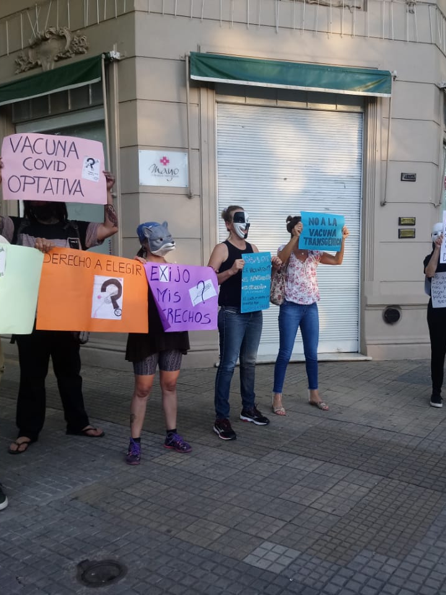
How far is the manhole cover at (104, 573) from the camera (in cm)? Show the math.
Opposite edges: (76, 574), (126, 572)
Physical span ~ 25.3 cm
Apparent span = sqrt((126 - 76)**2 + (574 - 572)**2) = 50 px
Focal length ~ 570 px
Distance from the camera = focal length * physical span / apparent span = 570 * 25.3 / 50 = 288.4 cm
